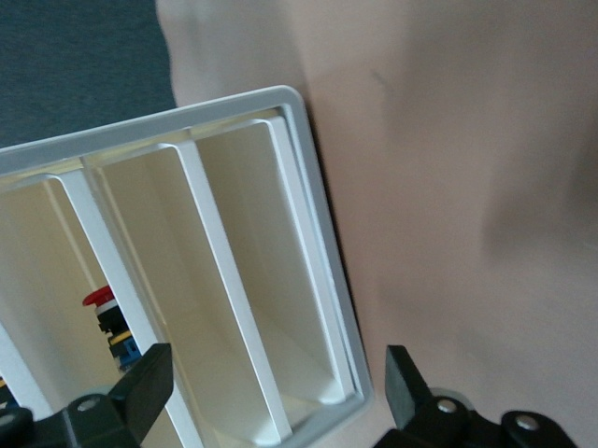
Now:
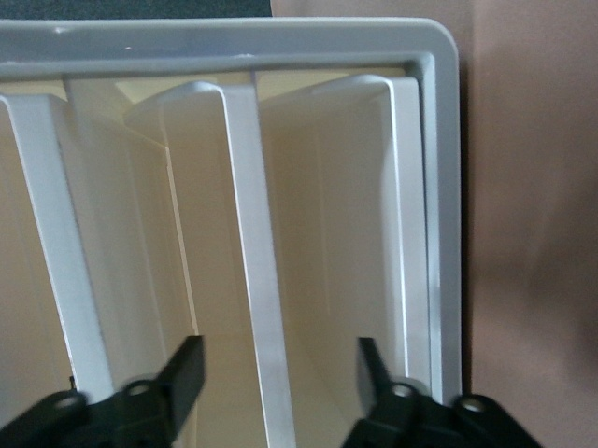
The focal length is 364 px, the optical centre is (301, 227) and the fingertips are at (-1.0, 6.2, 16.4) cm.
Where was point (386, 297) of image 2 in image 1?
[301, 264]
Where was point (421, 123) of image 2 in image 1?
[291, 144]
